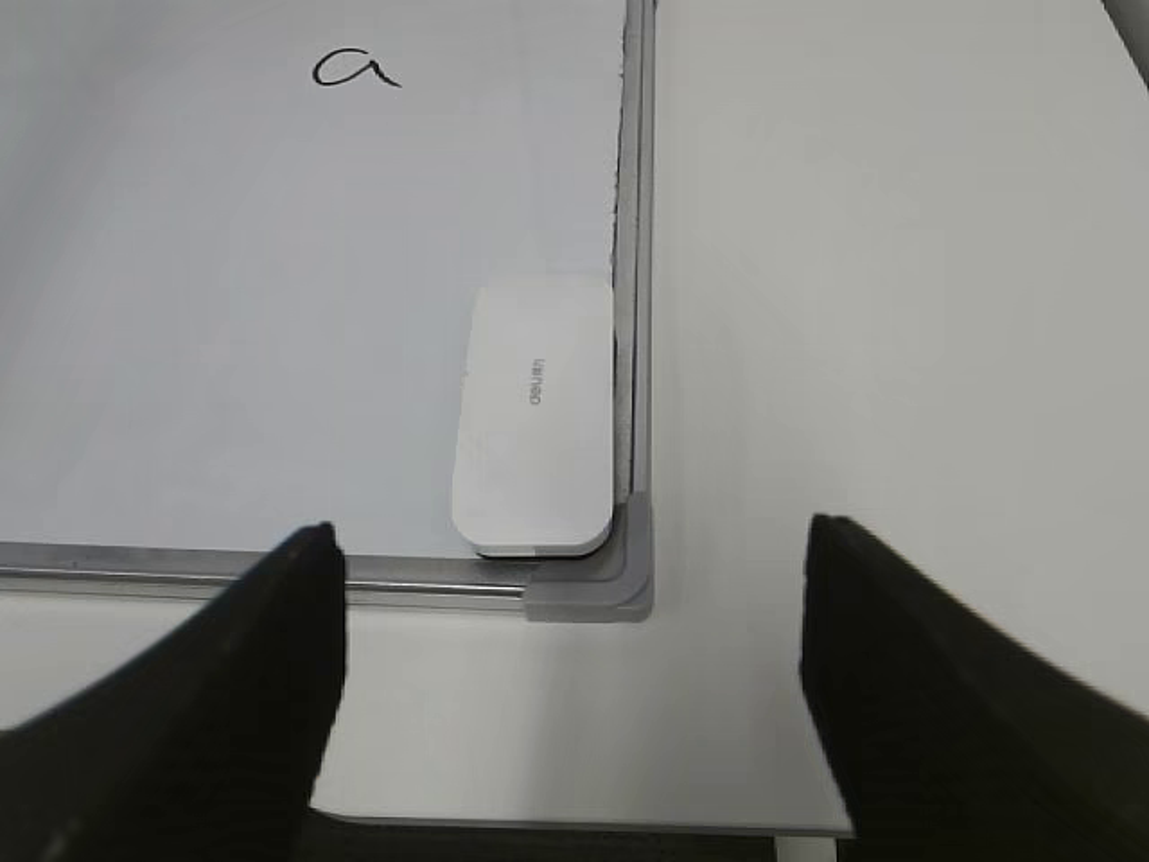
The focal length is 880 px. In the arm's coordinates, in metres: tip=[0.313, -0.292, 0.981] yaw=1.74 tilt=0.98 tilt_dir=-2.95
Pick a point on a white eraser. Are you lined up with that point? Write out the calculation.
White eraser: at (532, 489)
Where the gripper would land if it went straight down: (581, 804)
Offset right in the picture ≈ -0.016 m
Offset up in the picture ≈ 0.104 m
Picture right, in the arm's axes = (cos(yaw), sin(yaw)) = (cos(1.74), sin(1.74)) = (-0.168, 0.986)
Picture up, in the arm's axes = (-sin(yaw), cos(yaw)) = (-0.986, -0.168)
Move = offset right × picture right + offset up × picture up = -0.016 × (-0.168, 0.986) + 0.104 × (-0.986, -0.168) = (-0.100, -0.033) m
Goal = tip + move = (0.313, -0.292) + (-0.100, -0.033) = (0.213, -0.325) m
Distance to move = √((-0.100)² + (-0.033)²) = 0.105 m
Lined up (within 0.02 m)? 0.105 ≥ 0.02, so no
